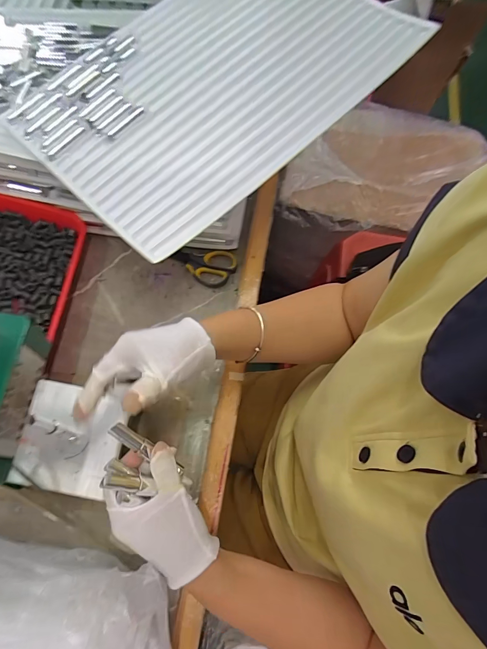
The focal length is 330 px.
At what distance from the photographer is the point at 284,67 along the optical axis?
0.519 m

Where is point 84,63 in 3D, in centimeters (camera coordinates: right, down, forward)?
(-22.3, -34.4, 50.0)

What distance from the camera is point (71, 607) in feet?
0.685

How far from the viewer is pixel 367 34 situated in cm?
55.0

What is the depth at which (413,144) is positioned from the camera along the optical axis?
102.4 cm

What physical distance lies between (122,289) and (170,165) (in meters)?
0.181

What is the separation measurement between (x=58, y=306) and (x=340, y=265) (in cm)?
65.2

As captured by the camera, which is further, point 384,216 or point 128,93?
point 384,216

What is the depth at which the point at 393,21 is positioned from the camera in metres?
0.550

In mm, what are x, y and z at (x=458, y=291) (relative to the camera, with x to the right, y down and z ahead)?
(132, -16, 230)

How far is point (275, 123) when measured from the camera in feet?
1.568

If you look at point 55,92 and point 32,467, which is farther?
point 55,92

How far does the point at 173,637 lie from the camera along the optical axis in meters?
0.287

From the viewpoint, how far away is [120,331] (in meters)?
0.468

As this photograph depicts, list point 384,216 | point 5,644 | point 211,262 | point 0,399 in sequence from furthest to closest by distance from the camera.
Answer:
point 384,216, point 211,262, point 5,644, point 0,399

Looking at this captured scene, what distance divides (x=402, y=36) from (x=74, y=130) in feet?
1.483

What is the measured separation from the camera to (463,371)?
197 mm

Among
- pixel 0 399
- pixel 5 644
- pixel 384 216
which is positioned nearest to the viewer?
pixel 0 399

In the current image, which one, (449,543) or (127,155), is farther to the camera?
(127,155)

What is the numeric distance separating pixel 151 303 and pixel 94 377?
0.225m

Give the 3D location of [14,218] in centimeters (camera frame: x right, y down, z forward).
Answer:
(-35.0, -15.2, 50.2)

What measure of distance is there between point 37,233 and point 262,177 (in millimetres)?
345

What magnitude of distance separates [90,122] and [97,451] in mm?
412
